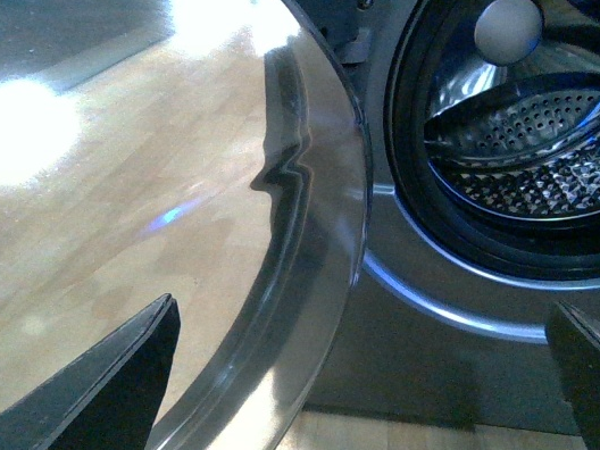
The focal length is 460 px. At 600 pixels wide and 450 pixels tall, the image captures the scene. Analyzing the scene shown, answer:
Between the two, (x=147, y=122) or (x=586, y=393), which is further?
(x=147, y=122)

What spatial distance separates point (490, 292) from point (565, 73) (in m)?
0.511

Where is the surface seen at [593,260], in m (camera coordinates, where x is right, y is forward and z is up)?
(0.328, 0.491, -0.040)

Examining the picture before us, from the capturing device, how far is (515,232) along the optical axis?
0.538 metres

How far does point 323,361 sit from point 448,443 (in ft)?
1.620

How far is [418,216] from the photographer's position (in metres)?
0.477

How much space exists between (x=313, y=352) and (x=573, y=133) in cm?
74.5

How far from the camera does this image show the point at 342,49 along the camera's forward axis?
357 mm

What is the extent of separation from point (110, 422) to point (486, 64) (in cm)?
87.1

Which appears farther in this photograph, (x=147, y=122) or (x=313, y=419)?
(x=313, y=419)

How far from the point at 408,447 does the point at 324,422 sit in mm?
126

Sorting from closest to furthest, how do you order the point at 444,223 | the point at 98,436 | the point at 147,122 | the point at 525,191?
1. the point at 98,436
2. the point at 147,122
3. the point at 444,223
4. the point at 525,191

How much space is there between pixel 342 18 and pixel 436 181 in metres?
0.231

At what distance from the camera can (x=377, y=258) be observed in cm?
51.0

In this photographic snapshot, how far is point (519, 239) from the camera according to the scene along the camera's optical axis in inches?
20.54

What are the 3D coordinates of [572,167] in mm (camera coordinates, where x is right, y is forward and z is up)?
(437, 708, 92)

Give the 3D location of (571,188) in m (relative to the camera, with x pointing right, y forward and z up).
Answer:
(0.394, 0.642, 0.054)

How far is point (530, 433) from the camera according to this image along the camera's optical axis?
65.9cm

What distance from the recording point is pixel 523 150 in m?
0.776

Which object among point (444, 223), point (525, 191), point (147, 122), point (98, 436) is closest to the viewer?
point (98, 436)

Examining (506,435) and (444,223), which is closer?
(444,223)

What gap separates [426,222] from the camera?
479 mm

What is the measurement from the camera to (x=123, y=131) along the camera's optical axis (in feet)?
0.720
